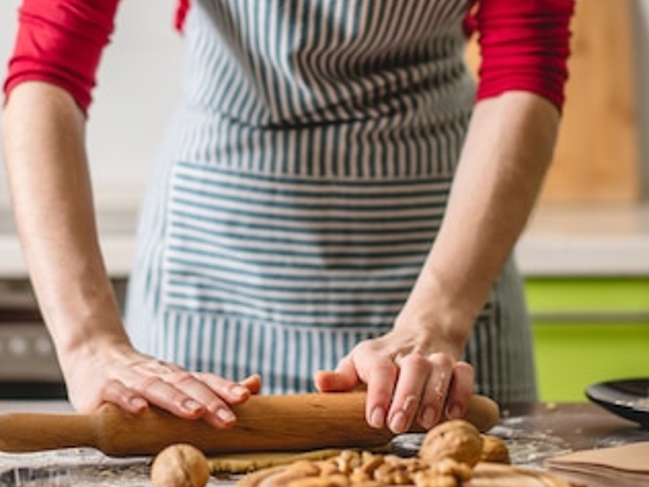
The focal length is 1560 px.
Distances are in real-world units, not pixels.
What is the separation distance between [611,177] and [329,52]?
3.55 ft

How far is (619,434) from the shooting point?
1195mm

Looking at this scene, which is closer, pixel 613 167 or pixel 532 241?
pixel 532 241

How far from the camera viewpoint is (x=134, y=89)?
99.4 inches

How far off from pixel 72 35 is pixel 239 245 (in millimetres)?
281

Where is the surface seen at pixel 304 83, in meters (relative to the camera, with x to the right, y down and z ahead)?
(-0.02, -0.16, 1.53)

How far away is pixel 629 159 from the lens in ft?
8.21

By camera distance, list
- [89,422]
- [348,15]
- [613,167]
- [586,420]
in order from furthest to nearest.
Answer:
[613,167] > [348,15] > [586,420] > [89,422]

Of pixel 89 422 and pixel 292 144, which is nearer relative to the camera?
pixel 89 422

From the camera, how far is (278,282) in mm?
1523

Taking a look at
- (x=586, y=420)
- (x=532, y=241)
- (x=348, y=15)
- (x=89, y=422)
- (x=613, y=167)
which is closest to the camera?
(x=89, y=422)

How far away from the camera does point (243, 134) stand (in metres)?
1.56

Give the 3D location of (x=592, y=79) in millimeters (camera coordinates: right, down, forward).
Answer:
(425, -261, 2491)

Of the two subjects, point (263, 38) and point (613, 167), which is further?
point (613, 167)

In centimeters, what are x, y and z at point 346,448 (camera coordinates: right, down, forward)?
(1, 14, 110)

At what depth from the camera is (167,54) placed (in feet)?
8.27

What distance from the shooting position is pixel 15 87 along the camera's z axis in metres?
1.39

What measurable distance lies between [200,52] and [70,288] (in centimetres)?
43

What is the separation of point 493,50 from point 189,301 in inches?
15.1

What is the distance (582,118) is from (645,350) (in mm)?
528

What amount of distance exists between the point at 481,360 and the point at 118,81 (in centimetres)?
117

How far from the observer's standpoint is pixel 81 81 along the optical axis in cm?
139

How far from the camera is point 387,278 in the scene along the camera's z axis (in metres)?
1.54
